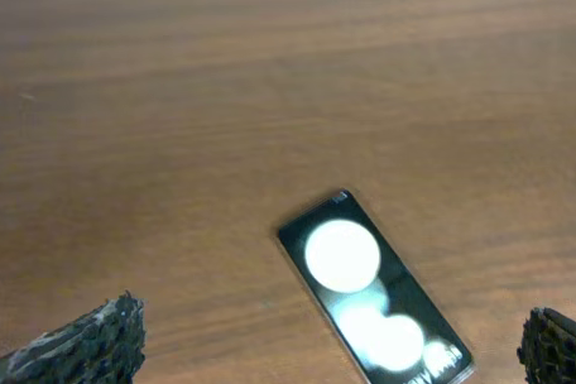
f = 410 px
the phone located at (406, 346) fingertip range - 22 cm
